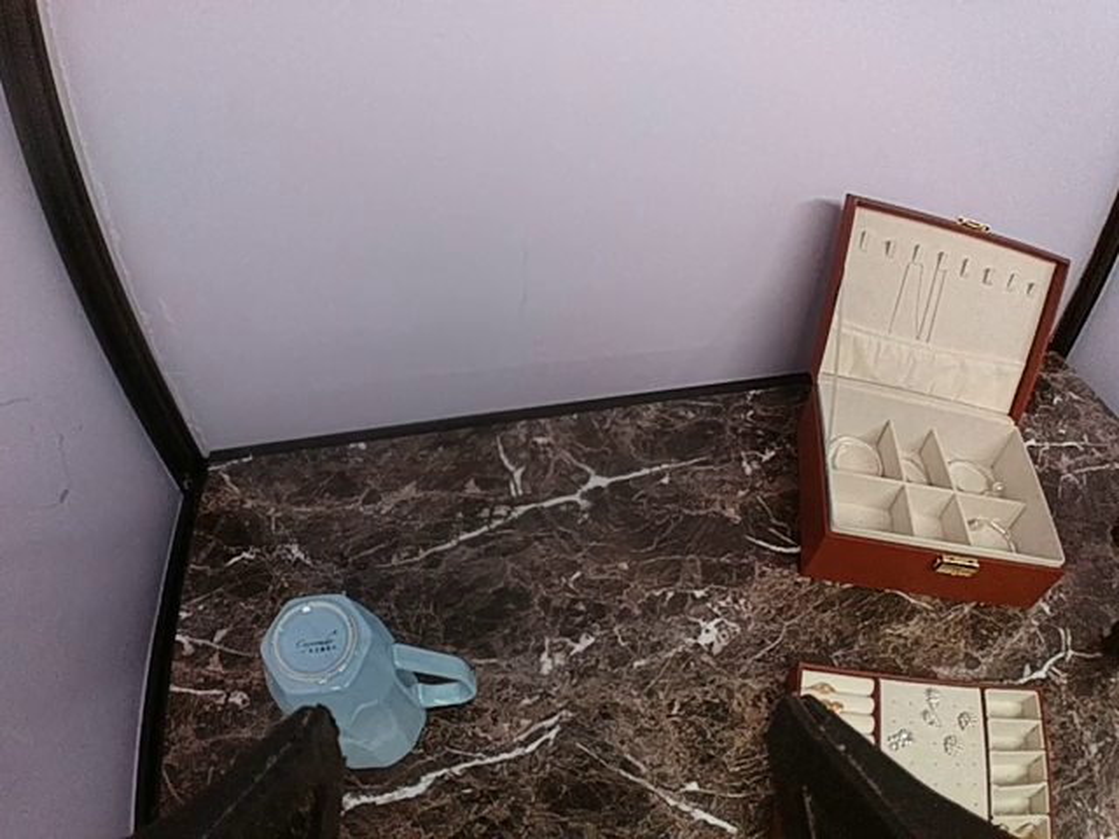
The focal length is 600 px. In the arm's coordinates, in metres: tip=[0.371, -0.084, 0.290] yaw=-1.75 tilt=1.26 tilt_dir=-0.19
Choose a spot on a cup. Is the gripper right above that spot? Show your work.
Cup: pixel (341, 673)
Where the gripper would land: below the picture
Error right in the picture: about -0.103 m
Error up in the picture: about 0.083 m
Picture right, in the arm's axes = (cos(yaw), sin(yaw)) = (cos(-1.75), sin(-1.75)) = (-0.178, -0.984)
Picture up, in the arm's axes = (-sin(yaw), cos(yaw)) = (0.984, -0.178)
Move = error right * picture right + error up * picture up = -0.103 * (-0.178, -0.984) + 0.083 * (0.984, -0.178) = (0.100, 0.087) m
New position = tip + move = (0.371, -0.084) + (0.100, 0.087) = (0.471, 0.003) m
Distance to move = sqrt(0.100^2 + 0.087^2) = 0.133 m
Lined up (within 0.02 m)? 0.133 >= 0.02, so no
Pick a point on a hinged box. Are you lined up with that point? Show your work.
Hinged box: pixel (875, 563)
Where the gripper would land: below the picture
Error right in the picture: about 0.245 m
Error up in the picture: about 0.190 m
Picture right, in the arm's axes = (cos(yaw), sin(yaw)) = (cos(-1.75), sin(-1.75)) = (-0.178, -0.984)
Picture up, in the arm's axes = (-sin(yaw), cos(yaw)) = (0.984, -0.178)
Move = error right * picture right + error up * picture up = 0.245 * (-0.178, -0.984) + 0.190 * (0.984, -0.178) = (0.143, -0.275) m
New position = tip + move = (0.371, -0.084) + (0.143, -0.275) = (0.514, -0.359) m
Distance to move = sqrt(0.143^2 + (-0.275)^2) = 0.310 m
Lined up (within 0.02 m)? 0.310 >= 0.02, so no
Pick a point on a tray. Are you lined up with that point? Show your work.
Tray: pixel (946, 759)
Where the gripper would land: below the picture
Error right in the picture: about 0.260 m
Error up in the picture: about 0.033 m
Picture right, in the arm's axes = (cos(yaw), sin(yaw)) = (cos(-1.75), sin(-1.75)) = (-0.178, -0.984)
Picture up, in the arm's axes = (-sin(yaw), cos(yaw)) = (0.984, -0.178)
Move = error right * picture right + error up * picture up = 0.260 * (-0.178, -0.984) + 0.033 * (0.984, -0.178) = (-0.014, -0.262) m
New position = tip + move = (0.371, -0.084) + (-0.014, -0.262) = (0.357, -0.346) m
Distance to move = sqrt((-0.014)^2 + (-0.262)^2) = 0.262 m
Lined up (within 0.02 m)? 0.262 >= 0.02, so no
